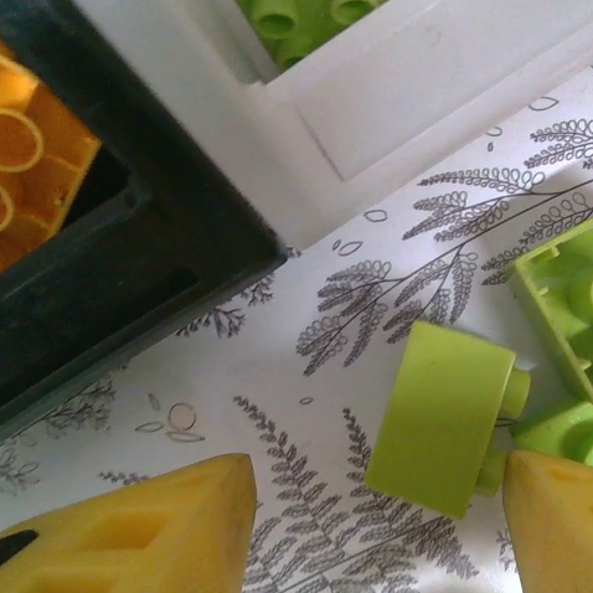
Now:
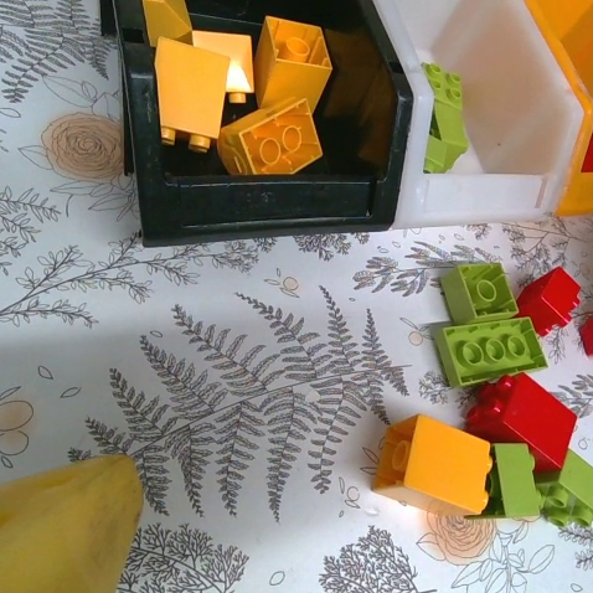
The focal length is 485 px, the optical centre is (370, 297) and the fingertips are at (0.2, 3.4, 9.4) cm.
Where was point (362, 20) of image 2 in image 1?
out of view
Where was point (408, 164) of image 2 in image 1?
[179, 108]
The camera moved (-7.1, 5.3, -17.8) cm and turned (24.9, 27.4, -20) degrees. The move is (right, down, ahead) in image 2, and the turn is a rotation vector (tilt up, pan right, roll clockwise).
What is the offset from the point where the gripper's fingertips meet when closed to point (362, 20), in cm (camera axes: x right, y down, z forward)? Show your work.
In image 1: out of view, so can't triangulate
Depth ≈ 23.5 cm
Right of the camera ≈ -0.4 cm
Down from the camera ≈ -13.6 cm
From the fingertips = (right, down, depth) - fingertips = (-0.4, -13.6, 23.5) - (0.2, 3.4, 9.4) = (-0.6, -17.0, 14.1) cm
Between the fingers? no
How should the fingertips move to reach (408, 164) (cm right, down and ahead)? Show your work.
In image 1: (179, 108)
Lens distortion: small
Without the rotation = (179, 108) rotated by (-24.9, -27.4, 20) degrees = (-62, 194)
Shift in x = -62 - 408 = -470 px
Pixels from centre = -62 - 370 = -432 px
Depth = (focal length × move right - pixels from centre × move ahead) / shift = (485 × (-7.1) - (-432) × (-17.8)) / (-470) = (-3443.5 - 7689.6) / (-470) = -11133.1 / (-470) = 23.7 cm
Right of the camera = (x - centre x) × depth / focal length = (408 - 370) × 23.7 / 485 = 1.9 cm
Down from the camera = (y - centre y) × depth / focal length = (164 - 297) × 23.7 / 485 = -6.5 cm
From the fingertips = (right, down, depth) - fingertips = (1.9, -6.5, 23.7) - (0.2, 3.4, 9.4) = (1.7, -9.9, 14.3) cm
Between the fingers? no
